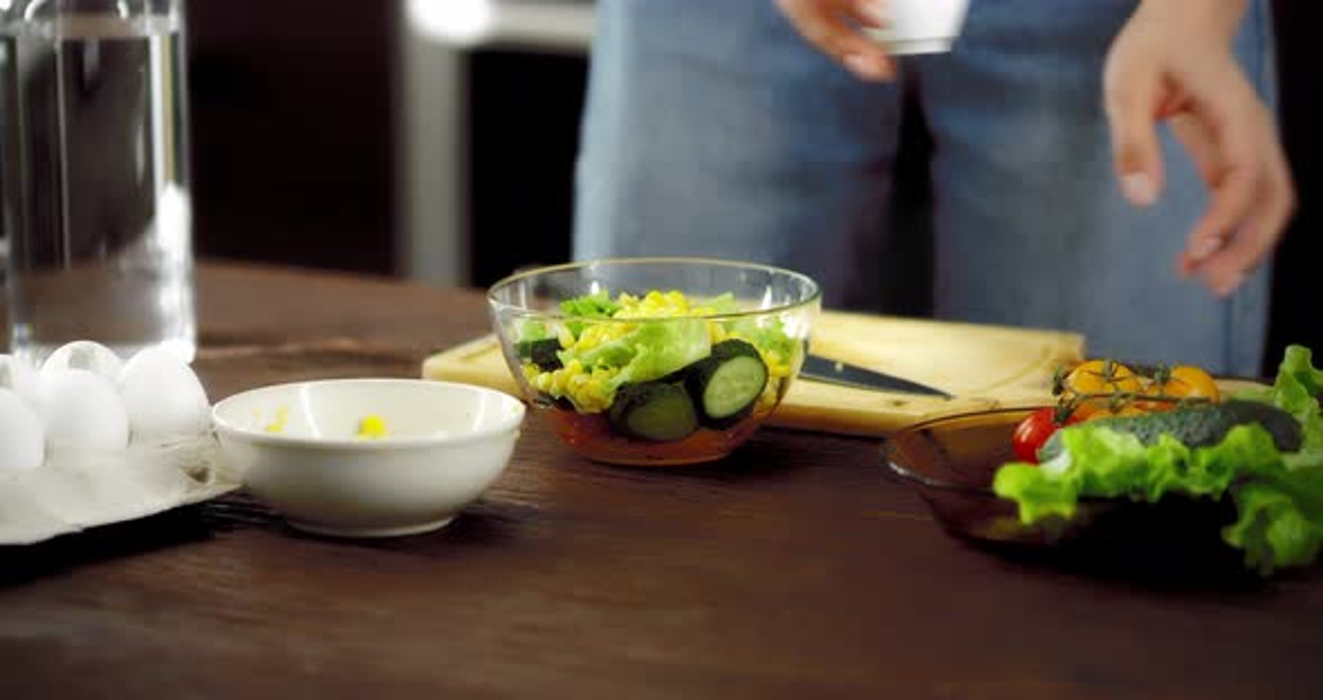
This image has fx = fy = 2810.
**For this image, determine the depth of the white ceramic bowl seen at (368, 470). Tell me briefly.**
Roughly 1.39 m from the viewpoint.

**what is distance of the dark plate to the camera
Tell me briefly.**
Roughly 1.40 m from the viewpoint.

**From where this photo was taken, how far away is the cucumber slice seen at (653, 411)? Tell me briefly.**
Looks like 1.53 m.

